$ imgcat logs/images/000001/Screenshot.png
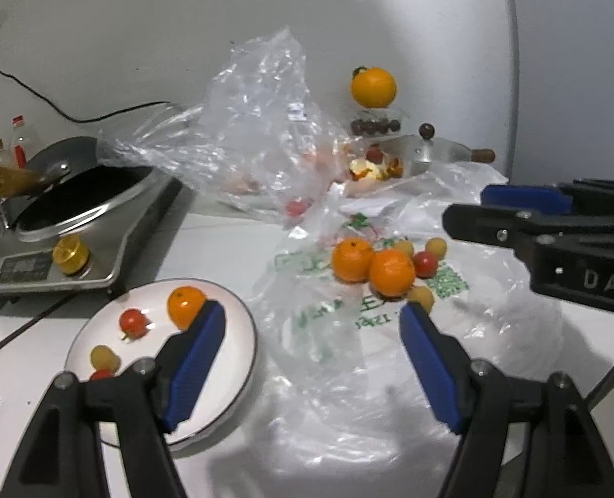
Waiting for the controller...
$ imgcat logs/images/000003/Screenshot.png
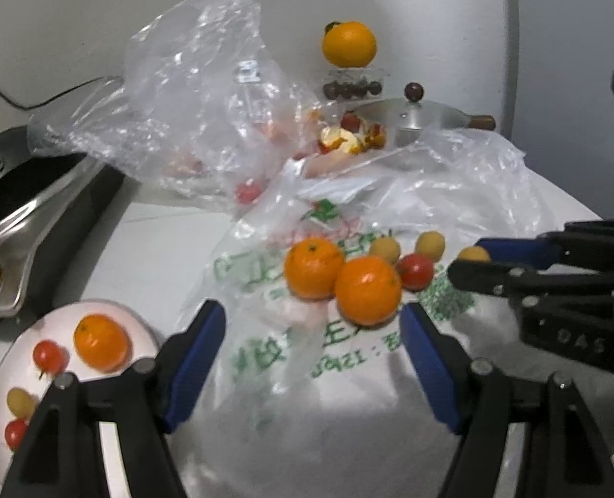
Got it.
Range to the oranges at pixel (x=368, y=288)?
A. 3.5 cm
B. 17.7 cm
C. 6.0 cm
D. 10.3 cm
B
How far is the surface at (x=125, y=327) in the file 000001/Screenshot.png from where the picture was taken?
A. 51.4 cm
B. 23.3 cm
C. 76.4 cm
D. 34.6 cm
B
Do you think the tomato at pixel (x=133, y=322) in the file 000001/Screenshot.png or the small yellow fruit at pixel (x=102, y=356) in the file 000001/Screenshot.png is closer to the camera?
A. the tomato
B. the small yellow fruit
B
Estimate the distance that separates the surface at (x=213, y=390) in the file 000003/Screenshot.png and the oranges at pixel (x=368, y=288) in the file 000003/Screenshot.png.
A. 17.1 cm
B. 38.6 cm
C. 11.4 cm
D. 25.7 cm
C
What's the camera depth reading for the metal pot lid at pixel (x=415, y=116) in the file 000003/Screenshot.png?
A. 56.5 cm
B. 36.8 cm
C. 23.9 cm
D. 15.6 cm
B
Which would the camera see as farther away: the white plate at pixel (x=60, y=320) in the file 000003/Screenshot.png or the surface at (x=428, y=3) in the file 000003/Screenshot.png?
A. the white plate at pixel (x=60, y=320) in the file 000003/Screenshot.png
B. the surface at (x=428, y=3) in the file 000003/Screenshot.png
B
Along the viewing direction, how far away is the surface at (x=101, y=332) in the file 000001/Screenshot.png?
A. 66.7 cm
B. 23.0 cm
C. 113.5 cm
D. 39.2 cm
B
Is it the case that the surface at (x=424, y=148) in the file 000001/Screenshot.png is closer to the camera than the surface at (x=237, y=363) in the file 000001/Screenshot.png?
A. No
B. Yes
A
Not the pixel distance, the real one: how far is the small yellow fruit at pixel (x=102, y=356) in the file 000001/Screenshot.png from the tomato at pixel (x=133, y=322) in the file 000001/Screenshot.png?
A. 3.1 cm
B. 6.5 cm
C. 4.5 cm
C
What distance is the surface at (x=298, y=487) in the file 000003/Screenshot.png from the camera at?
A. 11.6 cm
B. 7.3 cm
A
